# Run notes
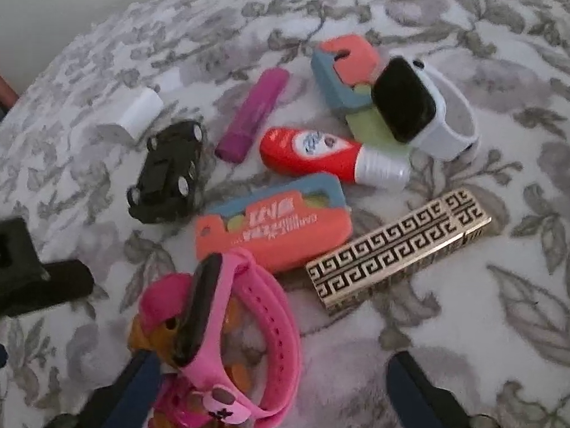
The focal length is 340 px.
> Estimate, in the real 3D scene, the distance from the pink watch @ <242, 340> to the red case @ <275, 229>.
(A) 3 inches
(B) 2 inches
B
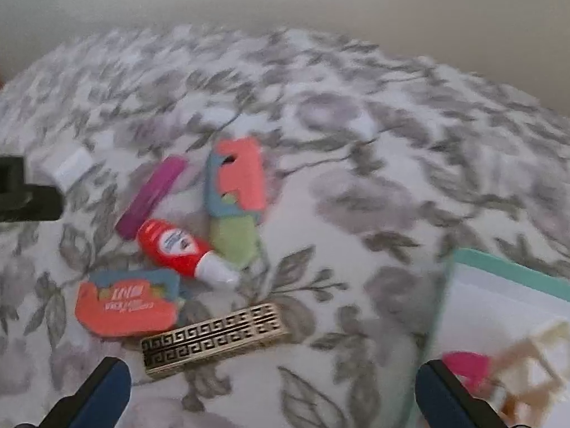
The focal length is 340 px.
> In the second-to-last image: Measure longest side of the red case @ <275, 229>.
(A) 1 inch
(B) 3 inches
B
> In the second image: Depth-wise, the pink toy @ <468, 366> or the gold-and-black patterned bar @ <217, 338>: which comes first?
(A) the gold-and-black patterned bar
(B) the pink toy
B
